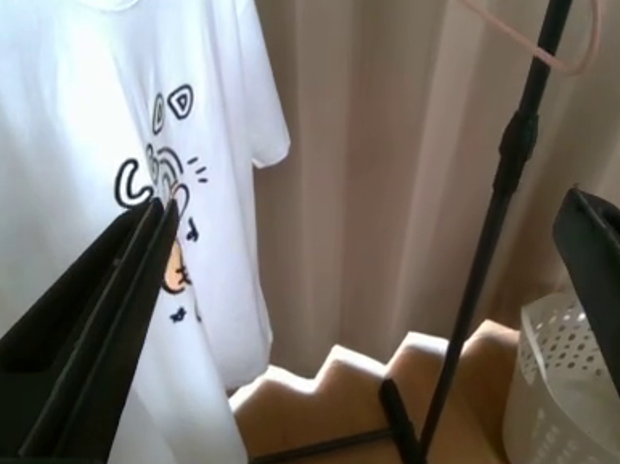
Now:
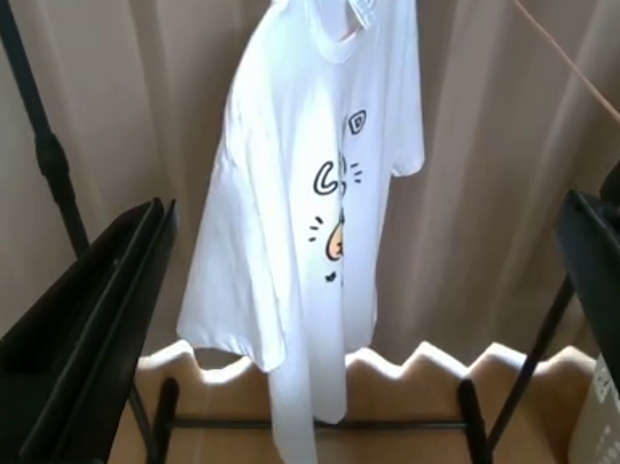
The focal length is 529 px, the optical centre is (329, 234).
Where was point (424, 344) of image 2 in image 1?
[336, 348]
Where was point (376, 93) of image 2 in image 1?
[202, 61]
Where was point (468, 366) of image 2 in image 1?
[386, 364]
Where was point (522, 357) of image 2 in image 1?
[444, 342]
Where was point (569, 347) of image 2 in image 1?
[486, 321]
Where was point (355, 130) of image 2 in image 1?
[181, 113]
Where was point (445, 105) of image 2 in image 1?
[304, 71]
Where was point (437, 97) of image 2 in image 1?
[292, 62]
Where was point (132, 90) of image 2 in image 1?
out of view
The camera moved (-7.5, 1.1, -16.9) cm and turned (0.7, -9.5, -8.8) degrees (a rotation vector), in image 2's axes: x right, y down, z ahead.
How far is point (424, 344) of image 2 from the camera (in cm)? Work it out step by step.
In image 1: (336, 348)
Lens distortion: small
With the camera's turn undone = (336, 348) rotated by (-0.7, 9.5, 8.8) degrees = (406, 363)
Parallax in y = 363 - 344 = 19 px
Pixels from centre = 363 - 234 = 129 px
Depth = (focal length * move down - pixels from centre * move ahead) / parallax = (529 * 1.1 - 129 * (-16.9)) / 19 = (581.9 - (-2180.1)) / 19 = 2762 / 19 = 145.4 cm
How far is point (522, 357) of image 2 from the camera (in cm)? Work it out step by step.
In image 1: (444, 342)
Lens distortion: small
With the camera's turn undone = (444, 342) rotated by (-0.7, 9.5, 8.8) degrees = (520, 378)
Parallax in y = 378 - 357 = 21 px
Pixels from centre = 378 - 234 = 144 px
Depth = (focal length * move down - pixels from centre * move ahead) / parallax = (529 * 1.1 - 144 * (-16.9)) / 21 = (581.9 - (-2433.6)) / 21 = 3015.5 / 21 = 143.6 cm
